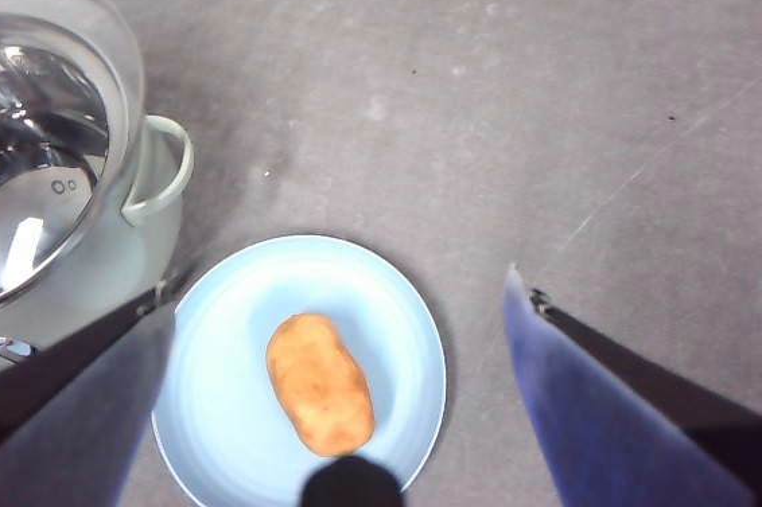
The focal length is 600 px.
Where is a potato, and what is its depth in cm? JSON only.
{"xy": [318, 379], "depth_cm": 38.0}
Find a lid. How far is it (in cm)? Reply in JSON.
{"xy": [22, 77], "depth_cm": 44.0}
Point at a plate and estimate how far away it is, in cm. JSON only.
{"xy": [233, 452], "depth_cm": 41.1}
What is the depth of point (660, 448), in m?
0.08
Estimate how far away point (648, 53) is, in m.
0.56
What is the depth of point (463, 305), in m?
0.46
